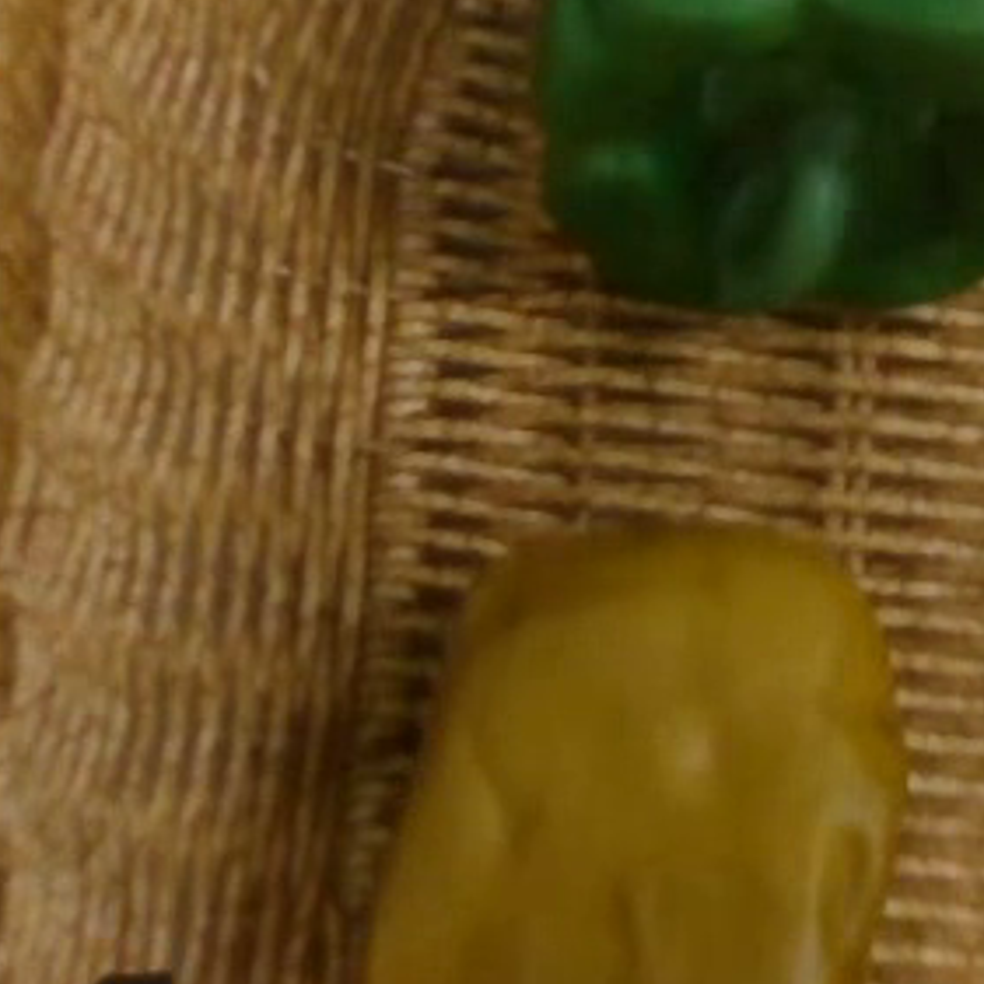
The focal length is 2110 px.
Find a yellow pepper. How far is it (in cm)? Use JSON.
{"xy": [635, 922], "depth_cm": 21.1}
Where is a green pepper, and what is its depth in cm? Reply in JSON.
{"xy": [842, 33], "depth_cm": 21.9}
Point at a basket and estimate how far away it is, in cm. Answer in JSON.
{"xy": [113, 520], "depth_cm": 25.3}
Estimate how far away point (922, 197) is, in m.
0.242
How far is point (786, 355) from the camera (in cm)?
26.3
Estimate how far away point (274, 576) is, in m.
0.259
